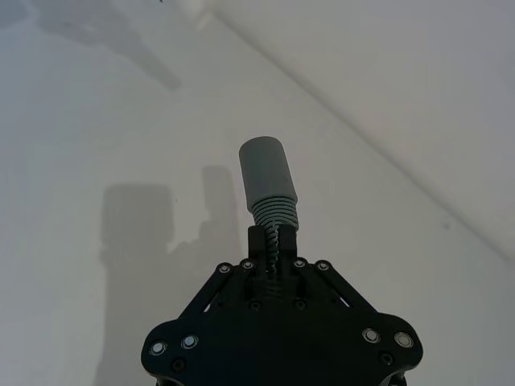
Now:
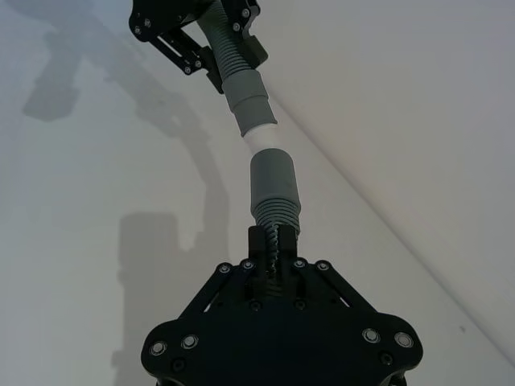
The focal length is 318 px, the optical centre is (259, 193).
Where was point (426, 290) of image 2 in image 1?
[409, 174]
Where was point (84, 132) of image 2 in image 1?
out of view
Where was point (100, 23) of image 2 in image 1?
out of view
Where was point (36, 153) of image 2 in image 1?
out of view
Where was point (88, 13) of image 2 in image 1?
out of view
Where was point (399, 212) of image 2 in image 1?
[368, 98]
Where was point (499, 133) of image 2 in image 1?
out of view
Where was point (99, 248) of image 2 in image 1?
[8, 199]
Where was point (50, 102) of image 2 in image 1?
out of view
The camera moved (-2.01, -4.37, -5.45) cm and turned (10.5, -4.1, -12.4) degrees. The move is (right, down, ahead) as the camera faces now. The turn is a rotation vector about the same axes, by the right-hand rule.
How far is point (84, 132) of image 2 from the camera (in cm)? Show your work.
In image 1: out of view, so can't triangulate
Depth by eye ≈ 37.1 cm
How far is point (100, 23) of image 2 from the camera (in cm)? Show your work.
In image 1: out of view, so can't triangulate
Depth by eye ≈ 48.5 cm
